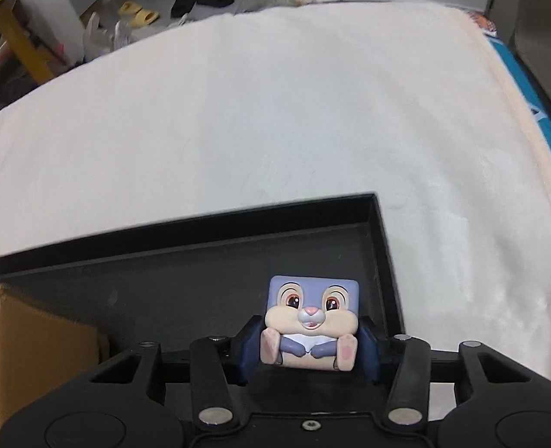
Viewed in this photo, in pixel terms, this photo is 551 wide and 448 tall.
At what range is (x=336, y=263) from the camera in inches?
7.54

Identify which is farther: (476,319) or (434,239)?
(434,239)

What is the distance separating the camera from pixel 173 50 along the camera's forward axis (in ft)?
1.21

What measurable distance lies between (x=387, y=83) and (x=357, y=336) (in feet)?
0.77

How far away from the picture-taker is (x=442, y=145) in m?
0.22

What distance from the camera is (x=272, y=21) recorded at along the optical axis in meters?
0.35

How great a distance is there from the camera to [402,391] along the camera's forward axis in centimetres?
6.1

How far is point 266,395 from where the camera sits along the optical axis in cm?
16.6

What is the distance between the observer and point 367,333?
0.361 feet

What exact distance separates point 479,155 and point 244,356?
0.22 metres

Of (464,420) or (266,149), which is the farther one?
(266,149)

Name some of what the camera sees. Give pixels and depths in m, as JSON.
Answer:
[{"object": "rabbit cube", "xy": [312, 322], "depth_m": 0.122}]

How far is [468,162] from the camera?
208 mm

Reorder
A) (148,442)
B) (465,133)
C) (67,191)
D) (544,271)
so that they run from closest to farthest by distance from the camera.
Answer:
(148,442)
(544,271)
(465,133)
(67,191)

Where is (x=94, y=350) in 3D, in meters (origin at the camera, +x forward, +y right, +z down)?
(0.163, -0.112, 0.073)

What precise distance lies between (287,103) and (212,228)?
0.463ft

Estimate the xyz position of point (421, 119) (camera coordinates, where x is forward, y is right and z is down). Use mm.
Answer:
(235, 117, -87)

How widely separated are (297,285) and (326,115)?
0.17 meters
